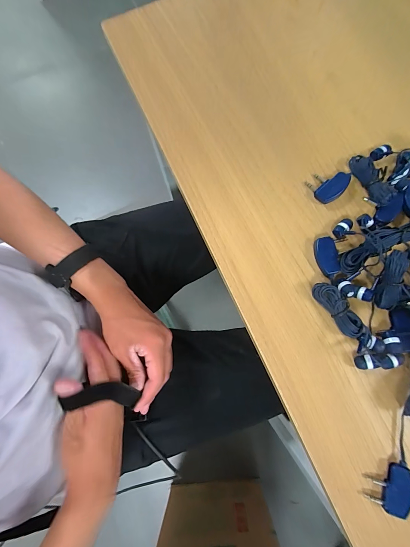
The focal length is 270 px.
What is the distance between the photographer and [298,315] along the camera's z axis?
0.788 feet

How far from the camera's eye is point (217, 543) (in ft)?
2.07

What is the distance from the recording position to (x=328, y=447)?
219 millimetres

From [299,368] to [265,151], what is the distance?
0.703 feet

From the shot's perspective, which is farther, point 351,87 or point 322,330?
point 351,87

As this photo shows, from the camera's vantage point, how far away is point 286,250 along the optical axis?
0.25 metres

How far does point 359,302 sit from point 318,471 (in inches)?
5.69

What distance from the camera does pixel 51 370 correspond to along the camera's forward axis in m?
0.31

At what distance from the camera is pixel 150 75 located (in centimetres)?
29.7

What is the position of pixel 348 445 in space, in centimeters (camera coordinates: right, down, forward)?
(11.8, 14.1, 21.9)

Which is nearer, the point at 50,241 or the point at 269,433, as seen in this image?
the point at 50,241

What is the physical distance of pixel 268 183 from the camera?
0.27 m

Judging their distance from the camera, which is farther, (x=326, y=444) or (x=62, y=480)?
(x=62, y=480)

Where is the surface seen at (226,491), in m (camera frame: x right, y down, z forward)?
(0.065, 0.666, 0.816)

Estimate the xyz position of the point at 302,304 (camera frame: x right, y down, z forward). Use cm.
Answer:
(8.9, 2.8, 24.2)

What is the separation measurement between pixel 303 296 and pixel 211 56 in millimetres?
284

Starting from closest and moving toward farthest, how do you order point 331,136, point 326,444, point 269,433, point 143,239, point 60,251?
point 326,444 → point 331,136 → point 60,251 → point 143,239 → point 269,433

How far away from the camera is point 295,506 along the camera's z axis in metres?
0.89

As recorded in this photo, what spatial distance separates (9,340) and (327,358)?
1.072ft

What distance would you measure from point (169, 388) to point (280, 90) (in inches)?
15.69

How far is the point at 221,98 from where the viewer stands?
0.965ft

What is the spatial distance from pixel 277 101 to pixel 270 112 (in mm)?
16

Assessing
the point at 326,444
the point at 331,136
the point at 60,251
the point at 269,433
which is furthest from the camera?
the point at 269,433
